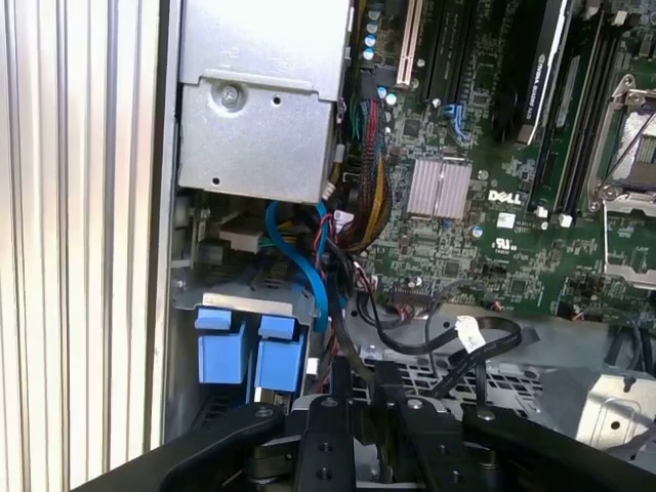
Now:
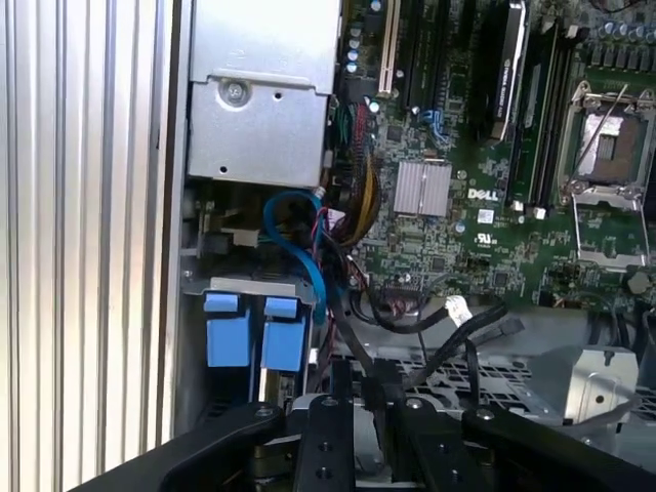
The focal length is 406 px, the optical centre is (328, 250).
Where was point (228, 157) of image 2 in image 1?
[220, 167]
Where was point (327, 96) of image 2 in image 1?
[332, 103]
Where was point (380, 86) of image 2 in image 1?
[399, 76]
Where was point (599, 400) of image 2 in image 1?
[614, 426]
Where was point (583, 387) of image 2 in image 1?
[598, 413]
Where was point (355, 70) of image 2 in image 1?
[371, 57]
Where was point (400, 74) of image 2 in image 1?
[421, 63]
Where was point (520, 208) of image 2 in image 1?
[544, 215]
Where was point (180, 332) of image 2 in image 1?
[171, 346]
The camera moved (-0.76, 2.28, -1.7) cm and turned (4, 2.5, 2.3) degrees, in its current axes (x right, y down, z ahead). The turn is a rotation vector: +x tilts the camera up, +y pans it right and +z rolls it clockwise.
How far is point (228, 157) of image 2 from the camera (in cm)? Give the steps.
Same point in image 1: (220, 167)
Lens distortion: small
Without the rotation = (220, 167) rotated by (-4, -2.5, -2.3) degrees = (199, 200)
Disparity in y = 200 - 157 = 43 px
Pixels from centre = 200 - 250 = -50 px
Depth = (focal length * move down - pixels from centre * move ahead) / disparity = (406 * 2.28 - (-50) * (-1.7)) / 43 = (925.68 - 85) / 43 = 840.68 / 43 = 19.6 cm
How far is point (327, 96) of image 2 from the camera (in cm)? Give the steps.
Same point in image 1: (332, 103)
Lens distortion: small
Without the rotation = (332, 103) rotated by (-4, -2.5, -2.3) degrees = (309, 135)
Disparity in y = 135 - 96 = 39 px
Pixels from centre = 135 - 250 = -115 px
Depth = (focal length * move down - pixels from centre * move ahead) / disparity = (406 * 2.28 - (-115) * (-1.7)) / 39 = (925.68 - 195.5) / 39 = 730.18 / 39 = 18.7 cm
